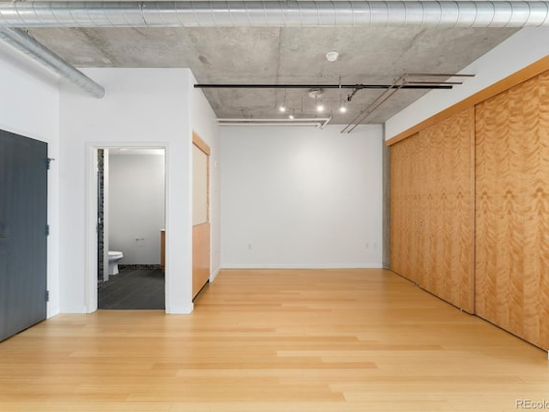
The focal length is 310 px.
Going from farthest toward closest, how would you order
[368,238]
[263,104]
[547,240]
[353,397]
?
1. [368,238]
2. [263,104]
3. [547,240]
4. [353,397]

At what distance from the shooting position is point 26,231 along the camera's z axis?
3409 mm

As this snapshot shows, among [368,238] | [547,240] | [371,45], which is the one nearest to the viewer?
[547,240]

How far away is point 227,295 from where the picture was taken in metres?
4.75

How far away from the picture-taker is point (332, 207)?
6822 millimetres

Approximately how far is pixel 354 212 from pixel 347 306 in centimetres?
292

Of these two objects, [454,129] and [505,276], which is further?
[454,129]

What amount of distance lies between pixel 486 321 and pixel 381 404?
92.4 inches

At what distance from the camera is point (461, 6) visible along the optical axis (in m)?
2.37

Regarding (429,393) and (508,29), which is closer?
(429,393)

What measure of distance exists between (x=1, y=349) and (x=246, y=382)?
2.42m

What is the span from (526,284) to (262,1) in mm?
3529

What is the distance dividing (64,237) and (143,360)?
216 centimetres

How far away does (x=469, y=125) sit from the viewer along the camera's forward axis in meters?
4.00

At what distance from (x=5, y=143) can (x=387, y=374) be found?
416 centimetres

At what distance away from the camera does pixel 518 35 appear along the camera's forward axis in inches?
124

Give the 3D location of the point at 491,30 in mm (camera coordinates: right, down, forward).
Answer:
(2124, -1720, 3123)

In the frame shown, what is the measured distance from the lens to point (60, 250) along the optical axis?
3931 mm

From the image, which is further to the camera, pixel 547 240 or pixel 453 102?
pixel 453 102

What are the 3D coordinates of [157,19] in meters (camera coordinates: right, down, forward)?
(-0.90, -1.42, 2.38)

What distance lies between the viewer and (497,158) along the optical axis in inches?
139

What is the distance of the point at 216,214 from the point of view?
6241mm

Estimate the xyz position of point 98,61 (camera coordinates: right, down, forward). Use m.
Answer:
(-2.13, -1.74, 3.75)
